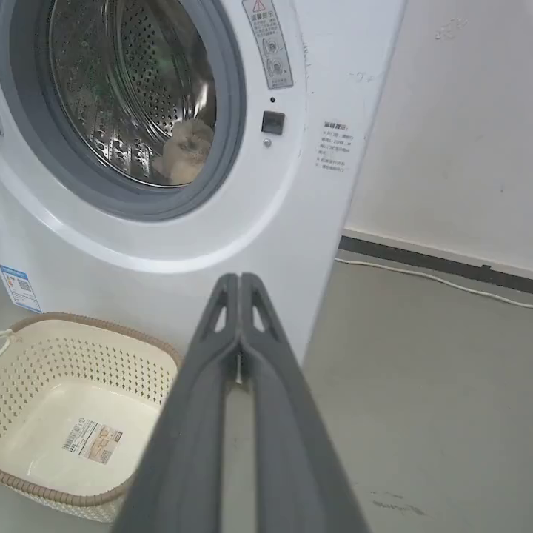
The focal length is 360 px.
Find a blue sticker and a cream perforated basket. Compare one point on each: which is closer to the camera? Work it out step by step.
Blue sticker: at (16, 278), depth ≈ 70.4 cm
Cream perforated basket: at (46, 420), depth ≈ 60.2 cm
Comparison: 60.2 < 70.4
Answer: cream perforated basket
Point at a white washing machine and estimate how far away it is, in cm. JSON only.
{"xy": [148, 124], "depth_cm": 84.6}
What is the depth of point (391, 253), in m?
0.985
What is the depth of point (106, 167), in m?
0.589
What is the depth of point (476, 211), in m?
0.852
